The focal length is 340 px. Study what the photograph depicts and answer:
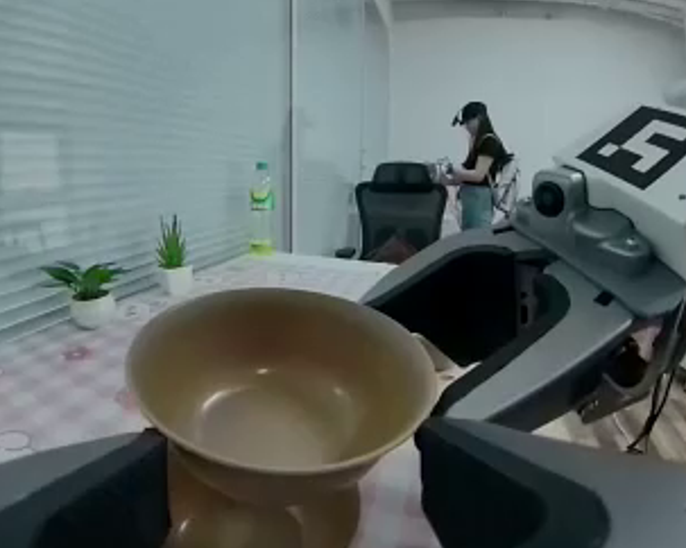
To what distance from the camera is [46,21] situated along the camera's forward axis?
285mm

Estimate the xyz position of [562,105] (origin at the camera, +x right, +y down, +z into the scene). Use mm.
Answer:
(2018, -1459, 2670)

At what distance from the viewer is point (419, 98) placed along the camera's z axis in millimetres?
2936

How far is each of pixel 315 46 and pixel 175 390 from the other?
4.720 ft

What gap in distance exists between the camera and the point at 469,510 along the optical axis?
86 mm

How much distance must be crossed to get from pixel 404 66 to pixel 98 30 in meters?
3.117

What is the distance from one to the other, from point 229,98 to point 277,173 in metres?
0.327

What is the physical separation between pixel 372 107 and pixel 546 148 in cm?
170.1

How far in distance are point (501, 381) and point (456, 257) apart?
0.082 m

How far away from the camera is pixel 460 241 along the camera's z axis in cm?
19.2

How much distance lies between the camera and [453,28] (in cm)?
271.0

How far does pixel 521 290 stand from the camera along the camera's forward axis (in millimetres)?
186

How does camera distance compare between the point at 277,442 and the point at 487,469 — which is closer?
the point at 487,469

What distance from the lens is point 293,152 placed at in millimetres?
1102

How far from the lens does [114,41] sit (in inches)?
15.85

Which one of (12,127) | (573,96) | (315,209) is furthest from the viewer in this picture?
(573,96)

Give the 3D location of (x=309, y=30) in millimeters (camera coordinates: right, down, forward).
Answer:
(-103, -926, 1114)

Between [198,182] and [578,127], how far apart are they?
10.992ft

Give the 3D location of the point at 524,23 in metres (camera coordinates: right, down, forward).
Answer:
(1.739, -2.222, 2.551)

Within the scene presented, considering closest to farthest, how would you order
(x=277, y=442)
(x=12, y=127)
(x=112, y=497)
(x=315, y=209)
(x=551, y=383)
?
(x=112, y=497) → (x=551, y=383) → (x=277, y=442) → (x=12, y=127) → (x=315, y=209)

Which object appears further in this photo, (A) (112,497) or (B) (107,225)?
(B) (107,225)

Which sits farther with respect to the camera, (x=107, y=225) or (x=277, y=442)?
(x=107, y=225)

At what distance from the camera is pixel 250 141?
861 mm
